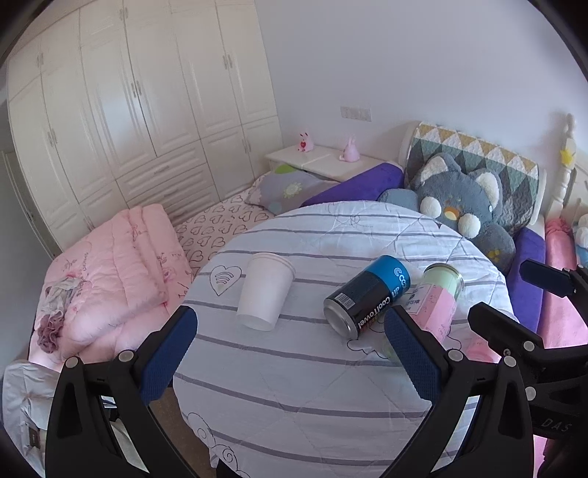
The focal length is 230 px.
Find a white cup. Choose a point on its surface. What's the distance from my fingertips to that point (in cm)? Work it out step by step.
Where the fingertips would meet: at (288, 301), depth ~ 13.1 cm
White cup: at (270, 273), depth ~ 30.7 cm
Forward = object depth - fingertip depth = 30.7 - 13.1 = 17.6 cm
Right of the fingertips ~ -2.5 cm
Down from the fingertips ~ 0.7 cm
Total distance = sqrt(forward**2 + right**2 + down**2) = sqrt(17.6**2 + (-2.5)**2 + 0.7**2) = 17.8 cm
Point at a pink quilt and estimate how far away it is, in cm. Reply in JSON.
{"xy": [131, 266], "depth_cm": 75.9}
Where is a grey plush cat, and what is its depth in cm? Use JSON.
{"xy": [466, 203], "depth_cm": 65.4}
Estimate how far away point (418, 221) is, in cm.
43.0
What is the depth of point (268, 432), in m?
0.186
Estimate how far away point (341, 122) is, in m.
1.440
